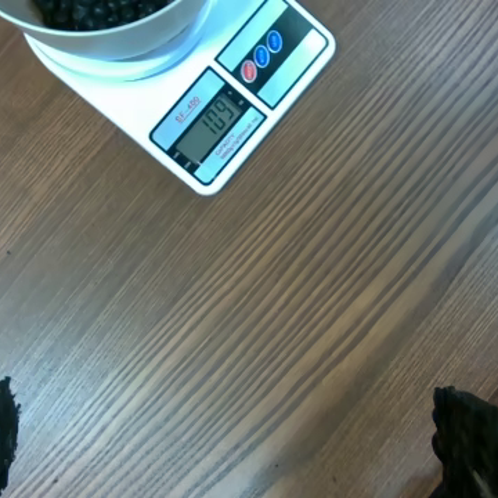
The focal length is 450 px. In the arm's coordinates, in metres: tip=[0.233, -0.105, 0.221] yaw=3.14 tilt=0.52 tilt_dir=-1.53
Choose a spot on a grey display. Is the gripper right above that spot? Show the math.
Grey display: pixel (210, 125)
Going straight down, the gripper lands at: (242, 317)
Gap right in the picture ≈ -0.022 m
Gap up in the picture ≈ 0.136 m
Picture right, in the arm's axes = (cos(yaw), sin(yaw)) = (cos(3.14), sin(3.14)) = (-1.000, 0.002)
Picture up, in the arm's axes = (-sin(yaw), cos(yaw)) = (-0.002, -1.000)
Move = gap right × picture right + gap up × picture up = -0.022 × (-1.000, 0.002) + 0.136 × (-0.002, -1.000) = (0.022, -0.136) m
Goal = tip + move = (0.233, -0.105) + (0.022, -0.136) = (0.255, -0.241) m
Length of the move = √(0.022² + (-0.136)²) = 0.138 m
Lined up (within 0.02 m)? 0.138 ≥ 0.02, so no
